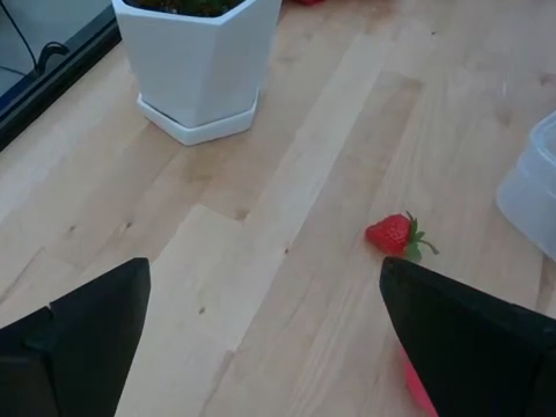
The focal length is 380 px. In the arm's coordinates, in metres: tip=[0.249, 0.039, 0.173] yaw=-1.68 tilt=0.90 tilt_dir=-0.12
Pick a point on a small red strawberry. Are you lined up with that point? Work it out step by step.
Small red strawberry: at (395, 235)
Going straight down, the gripper lands at: (247, 376)
Offset right in the picture ≈ 0.118 m
Offset up in the picture ≈ 0.099 m
Picture right, in the arm's axes = (cos(yaw), sin(yaw)) = (cos(-1.68), sin(-1.68)) = (-0.109, -0.994)
Picture up, in the arm's axes = (-sin(yaw), cos(yaw)) = (0.994, -0.109)
Move = offset right * picture right + offset up * picture up = 0.118 * (-0.109, -0.994) + 0.099 * (0.994, -0.109) = (0.086, -0.128) m
Target = tip + move = (0.249, 0.039) + (0.086, -0.128) = (0.335, -0.089) m
Length of the move = sqrt(0.086^2 + (-0.128)^2) = 0.154 m
Lined up (within 0.02 m)? 0.154 >= 0.02, so no
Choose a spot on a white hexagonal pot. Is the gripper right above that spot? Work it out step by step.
White hexagonal pot: at (197, 56)
Going straight down, the gripper lands at: (247, 376)
Offset right in the picture ≈ -0.038 m
Offset up in the picture ≈ 0.206 m
Picture right, in the arm's axes = (cos(yaw), sin(yaw)) = (cos(-1.68), sin(-1.68)) = (-0.109, -0.994)
Picture up, in the arm's axes = (-sin(yaw), cos(yaw)) = (0.994, -0.109)
Move = offset right * picture right + offset up * picture up = -0.038 * (-0.109, -0.994) + 0.206 * (0.994, -0.109) = (0.209, 0.015) m
Target = tip + move = (0.249, 0.039) + (0.209, 0.015) = (0.458, 0.054) m
Length of the move = sqrt(0.209^2 + 0.015^2) = 0.210 m
Lined up (within 0.02 m)? 0.210 >= 0.02, so no
